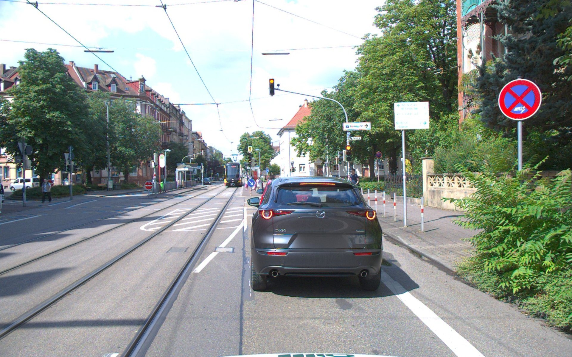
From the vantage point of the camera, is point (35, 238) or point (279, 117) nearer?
point (35, 238)

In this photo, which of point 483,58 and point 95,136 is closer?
point 483,58

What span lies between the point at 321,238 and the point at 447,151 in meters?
16.2

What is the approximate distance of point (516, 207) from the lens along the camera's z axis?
645 centimetres

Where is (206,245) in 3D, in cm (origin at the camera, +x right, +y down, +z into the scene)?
(-191, 151, 1084)

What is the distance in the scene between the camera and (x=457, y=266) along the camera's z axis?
837 cm

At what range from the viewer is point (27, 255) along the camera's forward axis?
9860mm

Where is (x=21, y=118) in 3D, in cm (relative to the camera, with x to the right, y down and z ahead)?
(-2502, -504, 4467)

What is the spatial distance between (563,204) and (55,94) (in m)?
47.2

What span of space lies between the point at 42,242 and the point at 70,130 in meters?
35.2

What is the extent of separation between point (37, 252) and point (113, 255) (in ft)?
7.38

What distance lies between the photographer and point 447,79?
35.5 metres

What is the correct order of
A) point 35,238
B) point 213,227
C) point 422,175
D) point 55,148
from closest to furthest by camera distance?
point 35,238 < point 213,227 < point 422,175 < point 55,148

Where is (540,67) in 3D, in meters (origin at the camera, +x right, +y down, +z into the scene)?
(5.46, -2.25, 10.49)

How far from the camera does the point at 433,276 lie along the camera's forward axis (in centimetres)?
773

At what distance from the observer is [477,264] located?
746 cm

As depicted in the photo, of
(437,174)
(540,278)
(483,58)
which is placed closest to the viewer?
(540,278)

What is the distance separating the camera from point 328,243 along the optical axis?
19.8ft

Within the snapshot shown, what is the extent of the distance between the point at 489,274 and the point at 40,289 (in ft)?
20.9

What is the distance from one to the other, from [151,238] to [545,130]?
1107 cm

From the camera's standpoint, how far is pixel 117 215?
20699mm

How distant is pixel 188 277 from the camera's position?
7358 mm

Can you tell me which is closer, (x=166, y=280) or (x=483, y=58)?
(x=166, y=280)
